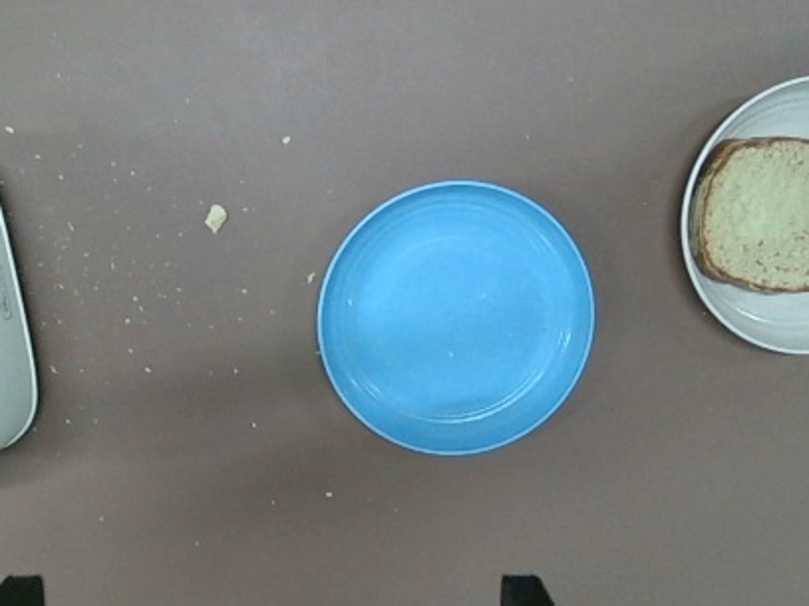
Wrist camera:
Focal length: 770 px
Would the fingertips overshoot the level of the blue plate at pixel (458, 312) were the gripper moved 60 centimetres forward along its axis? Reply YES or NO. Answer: YES
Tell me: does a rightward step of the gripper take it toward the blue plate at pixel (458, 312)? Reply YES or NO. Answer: YES
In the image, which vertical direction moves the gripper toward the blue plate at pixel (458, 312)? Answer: Up
